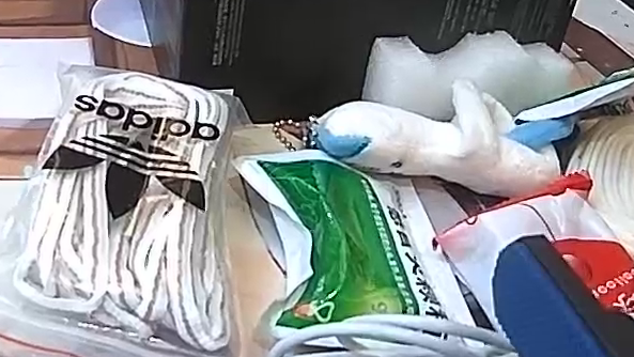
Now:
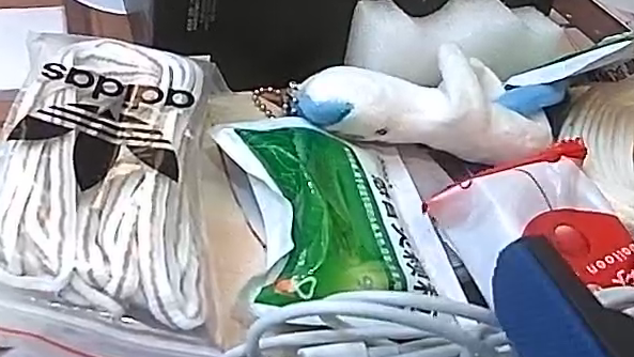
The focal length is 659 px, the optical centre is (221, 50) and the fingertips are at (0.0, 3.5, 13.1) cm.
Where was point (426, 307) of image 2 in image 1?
[437, 329]
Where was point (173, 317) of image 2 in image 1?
[199, 339]
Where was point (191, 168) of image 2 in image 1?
[217, 197]
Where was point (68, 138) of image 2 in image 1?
[100, 168]
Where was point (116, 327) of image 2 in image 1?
[144, 347]
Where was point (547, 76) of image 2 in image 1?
[557, 111]
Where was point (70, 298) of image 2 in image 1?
[101, 319]
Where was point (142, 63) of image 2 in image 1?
[170, 97]
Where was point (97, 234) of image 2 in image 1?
[129, 259]
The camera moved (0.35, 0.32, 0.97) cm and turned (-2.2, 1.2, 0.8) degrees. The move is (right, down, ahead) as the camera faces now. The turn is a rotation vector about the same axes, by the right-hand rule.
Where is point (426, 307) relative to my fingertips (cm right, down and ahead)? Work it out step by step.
Same point in image 1: (437, 329)
Lens distortion: too large to triangulate
Depth by eye ≈ 13.6 cm
Right of the camera ≈ 4.6 cm
Down from the camera ≈ 5.8 cm
Offset = (right, down, depth) - fingertips = (4.6, 5.8, 13.6) - (0.0, 3.5, 13.1) = (4.6, 2.3, 0.5) cm
Between the fingers? no
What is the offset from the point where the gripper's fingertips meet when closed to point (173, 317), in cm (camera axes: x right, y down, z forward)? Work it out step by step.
Same point in image 1: (199, 339)
Lens distortion: too large to triangulate
Depth by eye ≈ 14.2 cm
Right of the camera ≈ -1.1 cm
Down from the camera ≈ 6.1 cm
Offset = (right, down, depth) - fingertips = (-1.1, 6.1, 14.2) - (0.0, 3.5, 13.1) = (-1.1, 2.6, 1.1) cm
Between the fingers? no
